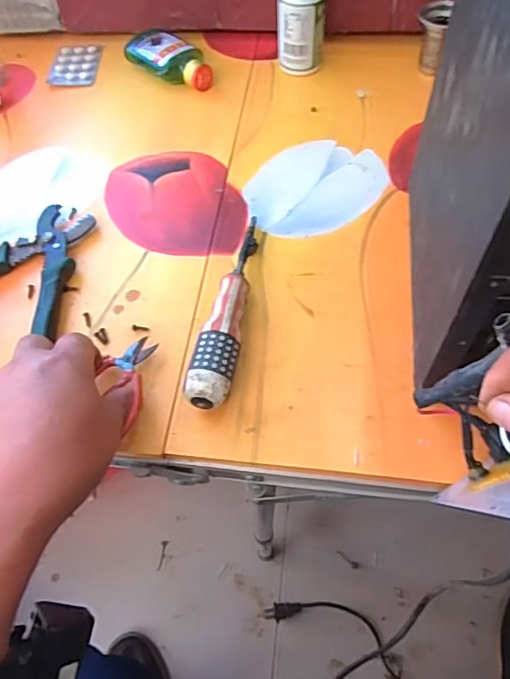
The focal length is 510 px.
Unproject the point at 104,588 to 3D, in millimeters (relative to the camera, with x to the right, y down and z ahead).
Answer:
(-241, 398, 818)

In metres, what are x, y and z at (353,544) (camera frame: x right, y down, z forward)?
(0.157, 0.327, 0.815)

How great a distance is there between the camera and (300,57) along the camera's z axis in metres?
0.564

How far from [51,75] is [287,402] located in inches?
19.83

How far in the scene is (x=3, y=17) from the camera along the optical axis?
2.063ft

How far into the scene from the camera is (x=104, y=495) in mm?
883

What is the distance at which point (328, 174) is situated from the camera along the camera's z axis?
498mm

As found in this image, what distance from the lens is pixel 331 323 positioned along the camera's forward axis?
0.406m

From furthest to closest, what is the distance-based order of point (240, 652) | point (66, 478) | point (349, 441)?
1. point (240, 652)
2. point (349, 441)
3. point (66, 478)

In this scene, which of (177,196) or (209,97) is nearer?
(177,196)

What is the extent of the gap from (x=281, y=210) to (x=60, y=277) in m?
0.204

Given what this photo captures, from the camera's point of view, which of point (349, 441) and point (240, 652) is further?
point (240, 652)

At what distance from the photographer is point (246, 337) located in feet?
1.316

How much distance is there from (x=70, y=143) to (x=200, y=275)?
0.804 ft

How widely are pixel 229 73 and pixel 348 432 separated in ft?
1.463

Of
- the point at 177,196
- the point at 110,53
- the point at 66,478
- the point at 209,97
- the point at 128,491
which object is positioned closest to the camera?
the point at 66,478

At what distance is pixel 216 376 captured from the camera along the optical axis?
345 mm

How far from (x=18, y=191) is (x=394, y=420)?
41.9 cm

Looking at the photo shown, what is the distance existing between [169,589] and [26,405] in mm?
649

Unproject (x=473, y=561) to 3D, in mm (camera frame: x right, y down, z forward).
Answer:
(316, 322, 741)

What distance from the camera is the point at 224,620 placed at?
780 millimetres

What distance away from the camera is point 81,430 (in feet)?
0.914

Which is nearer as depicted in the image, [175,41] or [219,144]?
[219,144]
